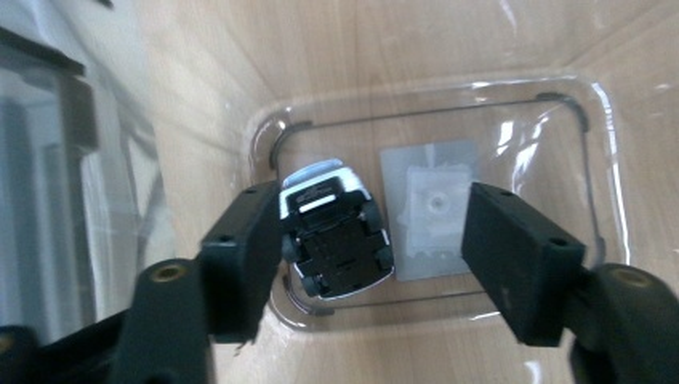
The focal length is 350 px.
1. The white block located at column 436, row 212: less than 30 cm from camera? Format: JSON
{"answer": true}
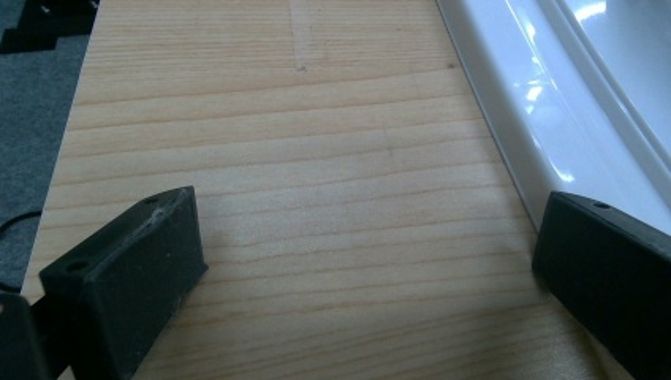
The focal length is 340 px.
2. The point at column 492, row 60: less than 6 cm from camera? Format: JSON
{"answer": false}
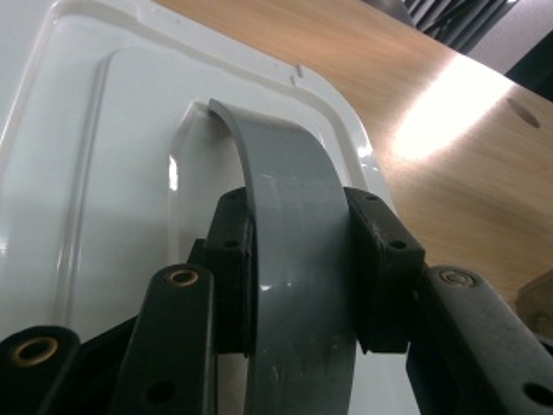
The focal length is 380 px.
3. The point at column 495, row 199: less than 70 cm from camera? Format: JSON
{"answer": true}
